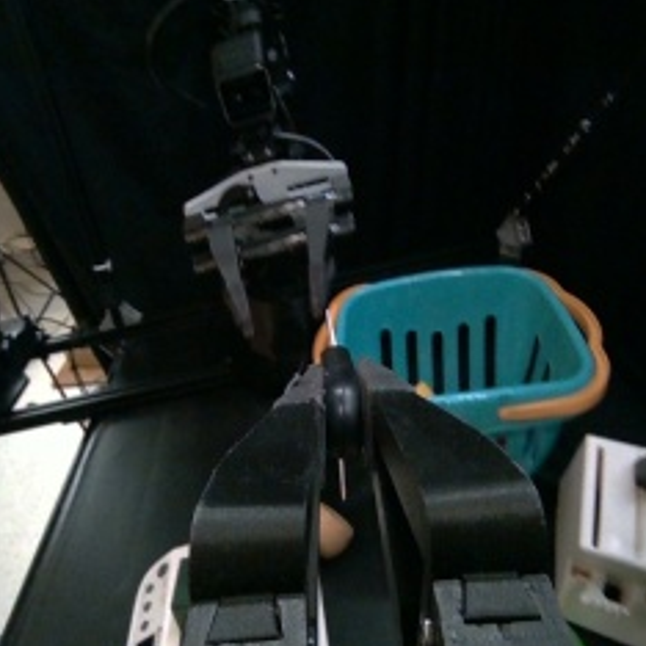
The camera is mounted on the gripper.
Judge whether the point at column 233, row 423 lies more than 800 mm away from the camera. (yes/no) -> no
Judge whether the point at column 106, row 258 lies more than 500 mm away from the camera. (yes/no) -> yes
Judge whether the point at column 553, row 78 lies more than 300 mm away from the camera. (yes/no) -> yes
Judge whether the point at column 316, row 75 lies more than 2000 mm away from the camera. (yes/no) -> no
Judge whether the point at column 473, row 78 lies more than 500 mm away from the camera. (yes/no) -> yes
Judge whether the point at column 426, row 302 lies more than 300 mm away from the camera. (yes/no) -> yes
